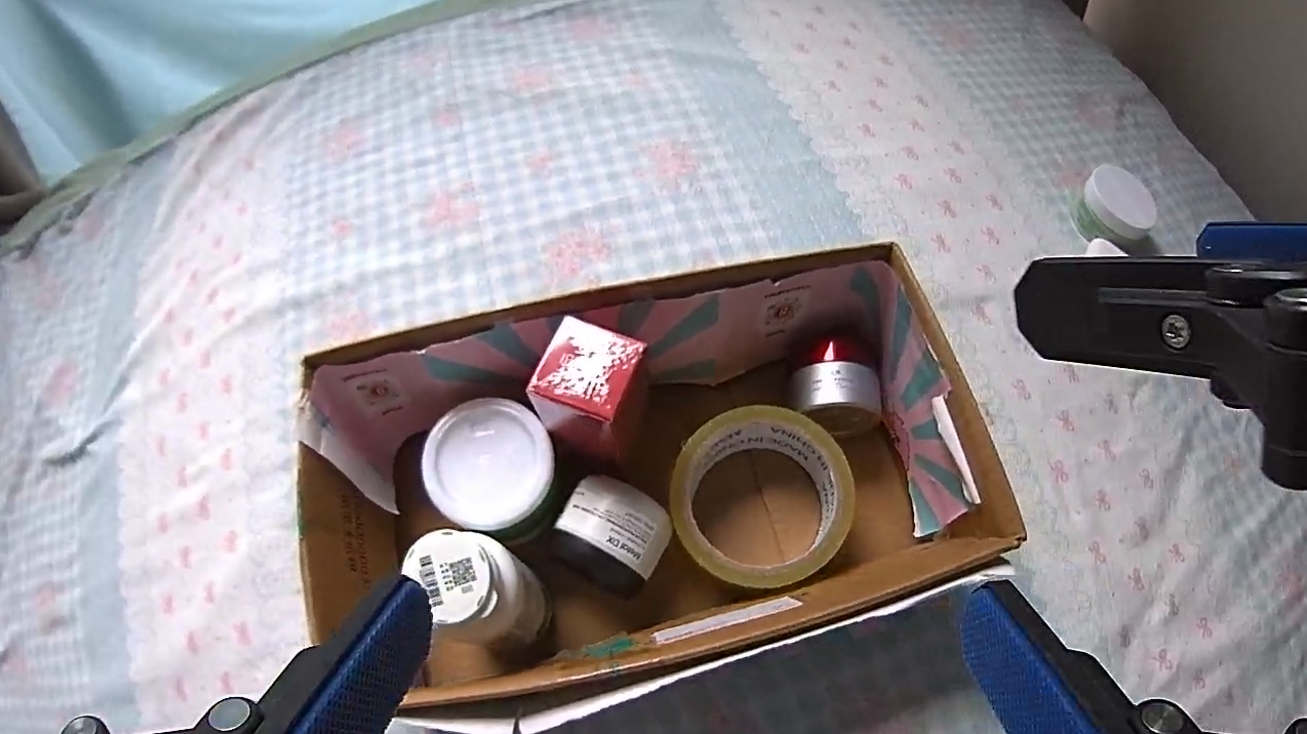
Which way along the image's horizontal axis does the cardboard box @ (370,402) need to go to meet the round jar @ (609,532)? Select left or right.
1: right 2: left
1: right
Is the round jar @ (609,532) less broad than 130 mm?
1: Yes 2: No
1: Yes
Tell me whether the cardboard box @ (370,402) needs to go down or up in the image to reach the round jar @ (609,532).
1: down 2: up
1: down
